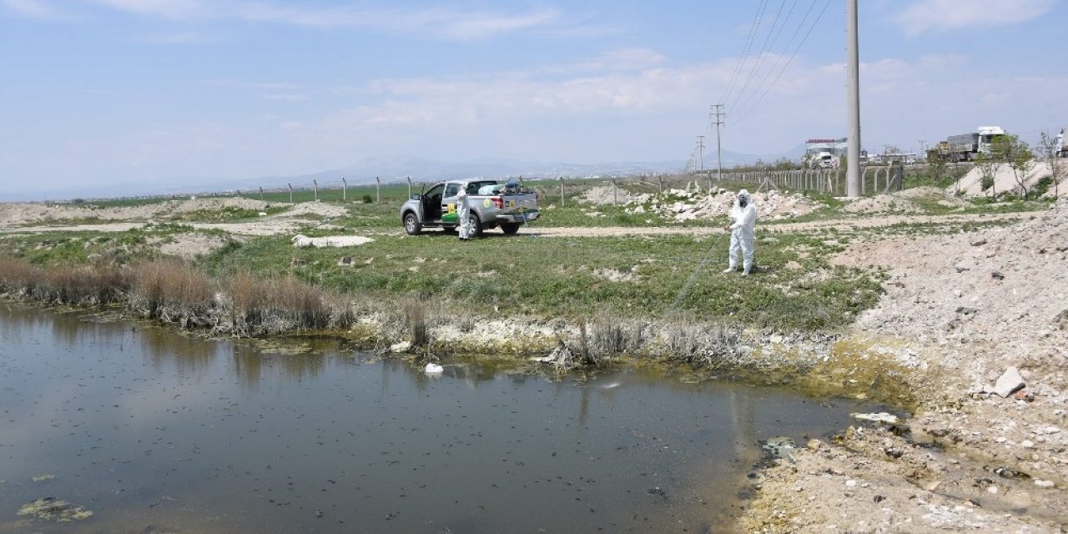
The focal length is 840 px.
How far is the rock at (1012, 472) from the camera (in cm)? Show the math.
Opposite edges: (994, 469), (1030, 478)
True size ≈ 37.6 cm
Size in pixels = √((1030 - 994)² + (478 - 469)²) = 37 px
Depth = focal length × true size / size in pixels = 840 × 37.6 / 37 = 853.6 cm
